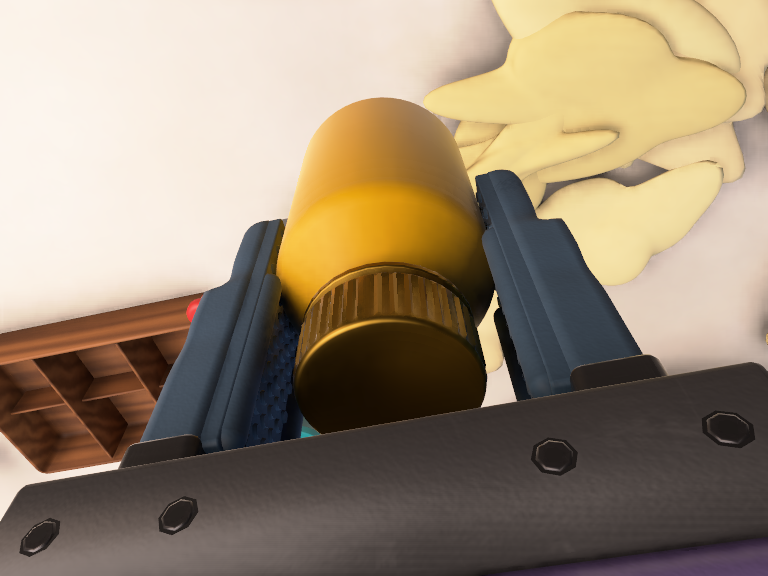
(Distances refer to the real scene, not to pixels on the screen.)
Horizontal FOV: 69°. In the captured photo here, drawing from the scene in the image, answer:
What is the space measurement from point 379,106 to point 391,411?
92 millimetres

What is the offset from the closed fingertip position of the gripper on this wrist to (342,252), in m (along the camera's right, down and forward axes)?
(-0.009, 0.006, -0.040)

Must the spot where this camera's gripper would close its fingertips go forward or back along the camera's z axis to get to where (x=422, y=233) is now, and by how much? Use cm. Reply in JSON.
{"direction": "back", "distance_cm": 4.0}

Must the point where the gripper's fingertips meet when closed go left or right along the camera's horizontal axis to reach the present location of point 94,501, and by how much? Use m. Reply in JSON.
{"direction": "left", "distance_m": 0.037}

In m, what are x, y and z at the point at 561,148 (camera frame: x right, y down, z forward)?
(0.132, -0.104, 0.415)

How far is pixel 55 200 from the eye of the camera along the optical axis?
0.48 metres

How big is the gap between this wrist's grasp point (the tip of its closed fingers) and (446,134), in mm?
37

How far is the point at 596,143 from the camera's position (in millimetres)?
409

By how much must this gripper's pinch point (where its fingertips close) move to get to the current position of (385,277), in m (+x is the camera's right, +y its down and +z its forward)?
(-0.001, 0.011, -0.050)

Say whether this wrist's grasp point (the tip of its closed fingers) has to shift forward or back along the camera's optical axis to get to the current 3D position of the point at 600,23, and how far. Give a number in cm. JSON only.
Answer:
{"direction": "forward", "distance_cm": 21.2}

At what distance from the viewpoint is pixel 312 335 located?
3.89 inches

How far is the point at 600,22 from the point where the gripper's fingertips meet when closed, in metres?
0.30

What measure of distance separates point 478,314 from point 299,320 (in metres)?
0.04

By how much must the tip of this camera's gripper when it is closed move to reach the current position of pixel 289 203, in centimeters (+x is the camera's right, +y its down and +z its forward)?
(-8.4, -6.1, 33.6)

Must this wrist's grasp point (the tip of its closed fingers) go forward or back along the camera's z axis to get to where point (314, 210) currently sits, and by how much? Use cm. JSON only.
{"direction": "back", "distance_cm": 3.4}

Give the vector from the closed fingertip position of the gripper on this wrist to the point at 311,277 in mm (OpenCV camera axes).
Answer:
(-16, 11, -36)

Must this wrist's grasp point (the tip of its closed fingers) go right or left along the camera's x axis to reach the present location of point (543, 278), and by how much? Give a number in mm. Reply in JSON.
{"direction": "right", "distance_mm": 28}

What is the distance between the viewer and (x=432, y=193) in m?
0.12

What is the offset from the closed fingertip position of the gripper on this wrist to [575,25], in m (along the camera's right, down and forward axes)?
(0.125, -0.160, 0.214)
